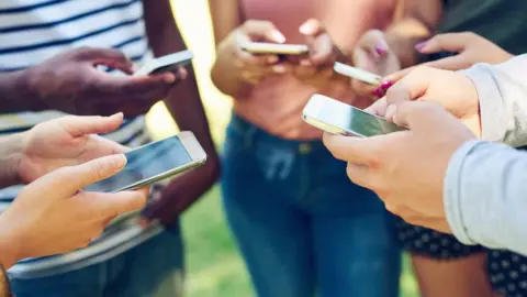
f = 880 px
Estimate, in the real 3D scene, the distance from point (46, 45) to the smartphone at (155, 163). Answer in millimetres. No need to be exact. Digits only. 169
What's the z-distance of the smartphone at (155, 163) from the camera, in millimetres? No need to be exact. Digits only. 856
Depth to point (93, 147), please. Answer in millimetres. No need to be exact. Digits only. 898
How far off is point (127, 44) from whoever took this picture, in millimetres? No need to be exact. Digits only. 961
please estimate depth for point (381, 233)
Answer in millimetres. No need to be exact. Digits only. 1045
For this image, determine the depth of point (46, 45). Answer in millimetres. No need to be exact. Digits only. 893
